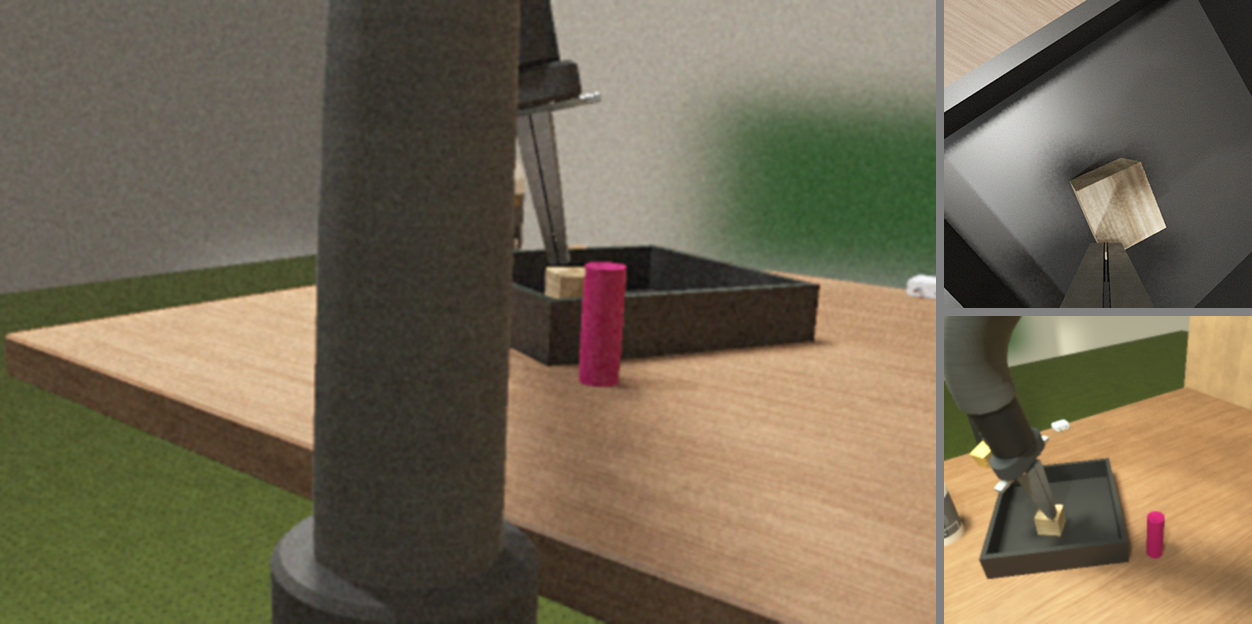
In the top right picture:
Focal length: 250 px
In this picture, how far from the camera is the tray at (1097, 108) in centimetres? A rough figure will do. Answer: about 16 cm
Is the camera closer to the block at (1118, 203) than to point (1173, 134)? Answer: yes
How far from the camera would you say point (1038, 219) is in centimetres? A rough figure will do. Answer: about 15 cm
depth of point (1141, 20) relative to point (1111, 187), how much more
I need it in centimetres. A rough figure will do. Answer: about 4 cm
